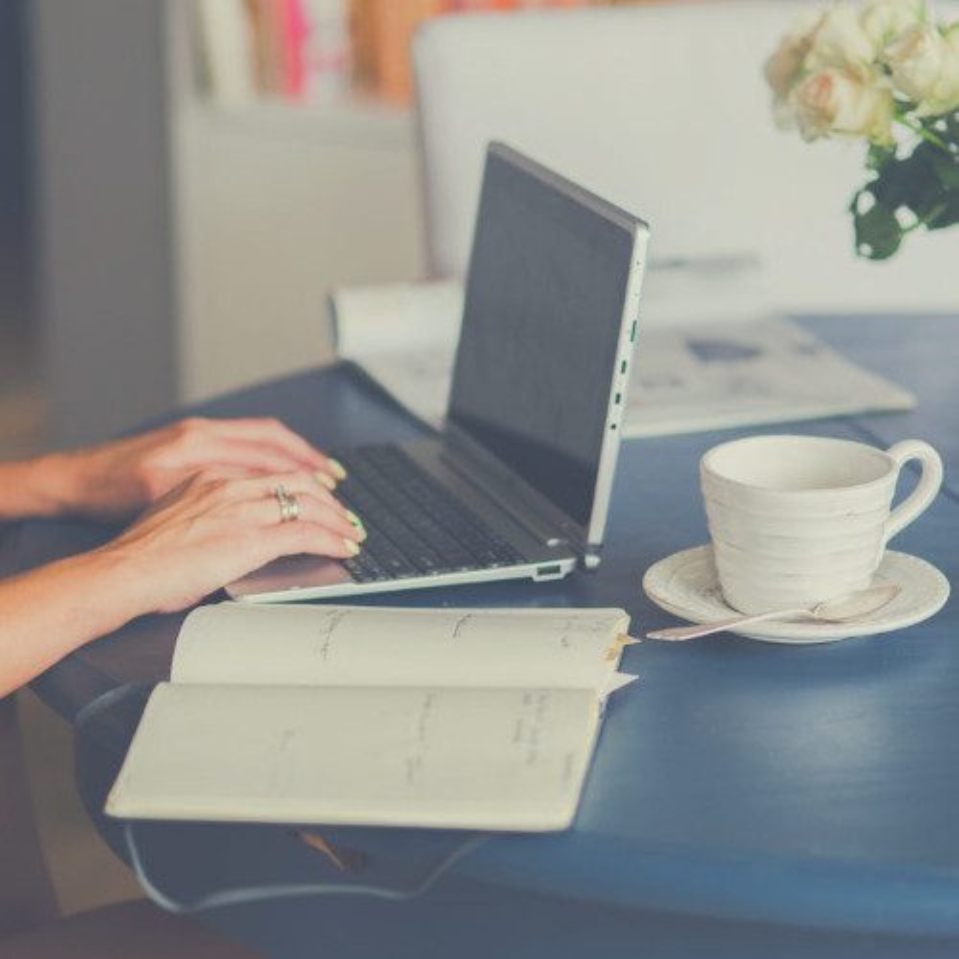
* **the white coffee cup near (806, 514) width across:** 78 millimetres
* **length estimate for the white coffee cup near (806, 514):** 111 millimetres
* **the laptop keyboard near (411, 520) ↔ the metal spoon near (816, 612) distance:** 255 millimetres
